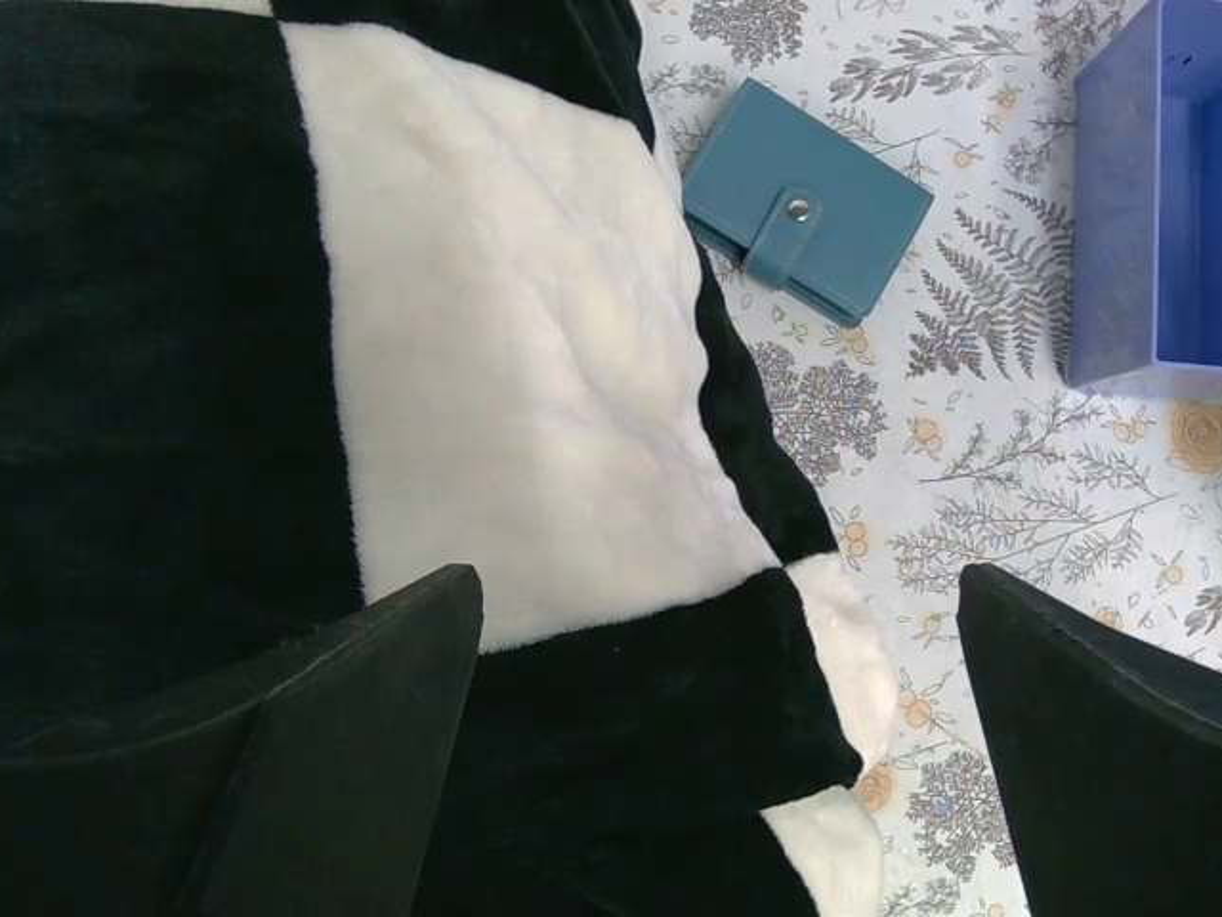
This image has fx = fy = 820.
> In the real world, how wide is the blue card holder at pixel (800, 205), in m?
0.103 m
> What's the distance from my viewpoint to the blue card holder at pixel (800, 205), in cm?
37.0 cm
